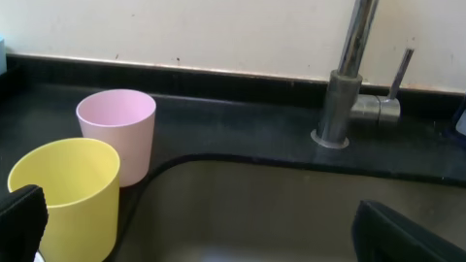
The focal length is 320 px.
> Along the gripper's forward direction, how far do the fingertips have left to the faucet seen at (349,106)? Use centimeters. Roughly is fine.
26 cm
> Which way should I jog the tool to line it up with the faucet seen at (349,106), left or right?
Right
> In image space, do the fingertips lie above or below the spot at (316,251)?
Above
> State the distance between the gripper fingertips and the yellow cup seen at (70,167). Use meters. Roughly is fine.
0.20 m
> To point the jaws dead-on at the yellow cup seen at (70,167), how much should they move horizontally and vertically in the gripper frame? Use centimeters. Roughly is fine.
Left: 11 cm / down: 10 cm
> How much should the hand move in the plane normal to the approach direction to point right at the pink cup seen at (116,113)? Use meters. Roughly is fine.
Left: 0.09 m / down: 0.10 m
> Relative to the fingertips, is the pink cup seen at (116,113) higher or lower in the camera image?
Higher
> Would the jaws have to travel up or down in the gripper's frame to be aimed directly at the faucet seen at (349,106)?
Down
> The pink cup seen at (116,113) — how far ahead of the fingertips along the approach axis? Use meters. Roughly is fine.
0.21 m
